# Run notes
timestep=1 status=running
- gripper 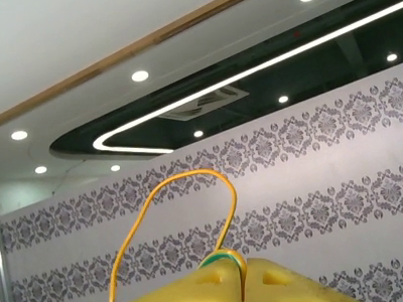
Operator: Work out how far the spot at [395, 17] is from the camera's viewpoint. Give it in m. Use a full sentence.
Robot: The distance from the camera to the spot at [395, 17] comes out to 2.94m.
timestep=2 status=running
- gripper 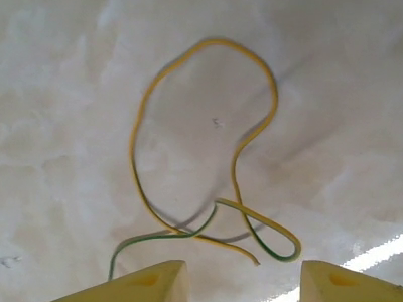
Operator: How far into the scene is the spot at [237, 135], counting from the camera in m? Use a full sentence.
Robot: From the look of it, the spot at [237, 135] is 0.17m from the camera.
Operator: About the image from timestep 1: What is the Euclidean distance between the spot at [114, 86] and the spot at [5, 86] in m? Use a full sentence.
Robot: The distance separating the spot at [114, 86] and the spot at [5, 86] is roughly 0.71m.
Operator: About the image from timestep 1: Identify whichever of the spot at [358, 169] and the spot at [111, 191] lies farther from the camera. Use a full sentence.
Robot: Of the spot at [358, 169] and the spot at [111, 191], the one farther from the camera is the spot at [111, 191].
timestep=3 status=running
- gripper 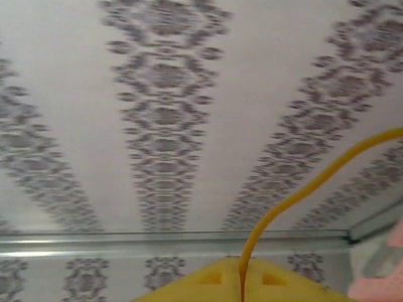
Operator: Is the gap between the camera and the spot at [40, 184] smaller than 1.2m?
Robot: Yes
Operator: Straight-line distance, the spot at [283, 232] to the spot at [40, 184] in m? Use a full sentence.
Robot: The spot at [283, 232] and the spot at [40, 184] sit about 0.45m from each other.
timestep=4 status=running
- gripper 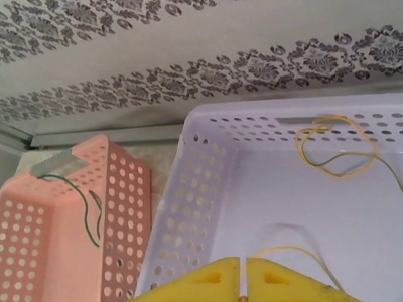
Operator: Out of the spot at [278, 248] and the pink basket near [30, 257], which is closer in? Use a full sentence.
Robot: From the camera's viewpoint, the closer of the spot at [278, 248] and the pink basket near [30, 257] is the spot at [278, 248].
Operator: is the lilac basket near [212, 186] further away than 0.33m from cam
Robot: Yes
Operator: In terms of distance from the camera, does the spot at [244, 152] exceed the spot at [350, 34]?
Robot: Yes
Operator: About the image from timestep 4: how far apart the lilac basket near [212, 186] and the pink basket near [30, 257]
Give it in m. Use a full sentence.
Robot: distance from the lilac basket near [212, 186] to the pink basket near [30, 257] is roughly 0.30m
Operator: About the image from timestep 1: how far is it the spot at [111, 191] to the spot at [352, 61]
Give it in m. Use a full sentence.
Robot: In the real scene, the spot at [111, 191] and the spot at [352, 61] are separated by 2.85m, point to point.
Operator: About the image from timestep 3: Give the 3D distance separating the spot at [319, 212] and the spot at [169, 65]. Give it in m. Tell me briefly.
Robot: Straight-line distance, the spot at [319, 212] to the spot at [169, 65]: 0.46m.
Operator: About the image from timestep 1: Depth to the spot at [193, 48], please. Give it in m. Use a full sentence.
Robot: Relative to the camera, the spot at [193, 48] sits at a depth of 2.77m.
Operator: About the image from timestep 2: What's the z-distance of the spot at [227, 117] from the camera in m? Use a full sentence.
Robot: The depth at the spot at [227, 117] is 0.17m.
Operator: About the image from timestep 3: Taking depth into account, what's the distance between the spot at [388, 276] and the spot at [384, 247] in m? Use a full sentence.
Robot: Measured in 3D, the distance from the spot at [388, 276] to the spot at [384, 247] is 0.07m.
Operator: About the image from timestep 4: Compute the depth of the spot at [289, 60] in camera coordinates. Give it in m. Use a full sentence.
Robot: The spot at [289, 60] has a depth from the camera of 0.36m.
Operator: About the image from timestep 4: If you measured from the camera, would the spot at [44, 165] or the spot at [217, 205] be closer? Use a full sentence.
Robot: Measured from the camera, the closer of the spot at [44, 165] and the spot at [217, 205] is the spot at [217, 205].
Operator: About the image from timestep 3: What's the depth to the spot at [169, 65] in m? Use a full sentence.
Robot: The spot at [169, 65] is at a depth of 0.27m.
